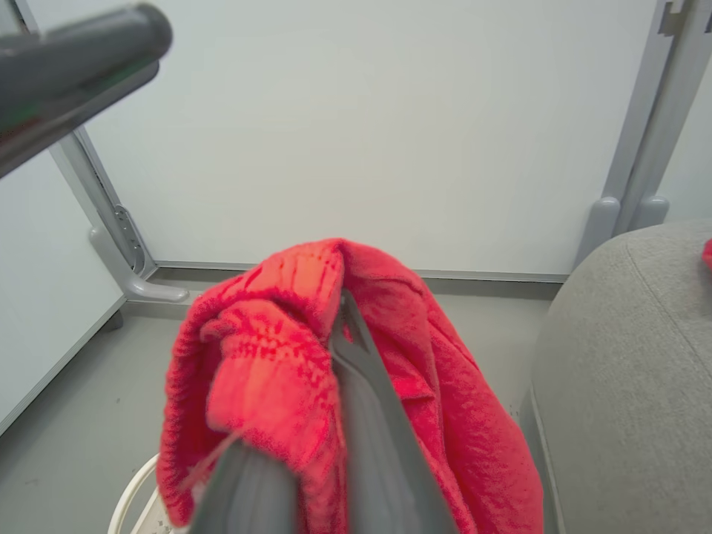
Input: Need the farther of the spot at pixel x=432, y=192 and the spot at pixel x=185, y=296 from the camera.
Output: the spot at pixel x=185, y=296
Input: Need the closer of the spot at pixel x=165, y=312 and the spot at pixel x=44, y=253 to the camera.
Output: the spot at pixel x=44, y=253
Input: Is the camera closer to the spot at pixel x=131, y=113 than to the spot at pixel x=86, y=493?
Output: no
